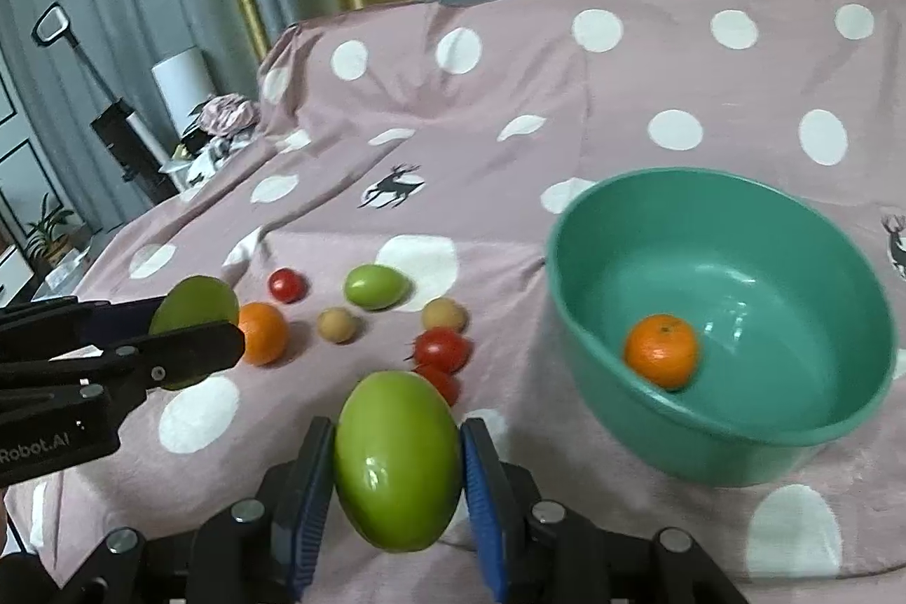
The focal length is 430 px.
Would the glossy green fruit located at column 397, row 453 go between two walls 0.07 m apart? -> yes
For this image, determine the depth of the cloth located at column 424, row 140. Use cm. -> Close to 55.6 cm.
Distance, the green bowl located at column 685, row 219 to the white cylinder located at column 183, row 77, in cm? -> About 131.5 cm apart.
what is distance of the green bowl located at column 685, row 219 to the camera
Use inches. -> The depth is 9.6 in.
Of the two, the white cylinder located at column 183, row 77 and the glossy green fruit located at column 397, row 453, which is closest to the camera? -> The glossy green fruit sits closer.
